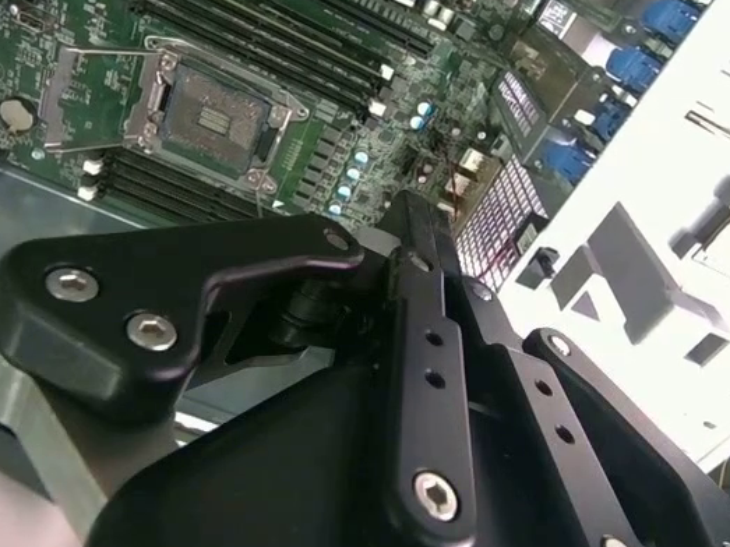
[INFO] less depth (the spot at pixel (711, 59) vs the spot at pixel (483, 302)): the spot at pixel (483, 302)
[INFO] front-most of the spot at pixel (406, 452), the spot at pixel (240, 317): the spot at pixel (406, 452)
[INFO] closest to lens, the spot at pixel (711, 21) or the spot at pixel (126, 136): the spot at pixel (711, 21)
[INFO] camera range to the spot at pixel (60, 279): 0.072 m
[INFO] the spot at pixel (483, 302) ↔ the spot at pixel (711, 21) distance: 0.122 m
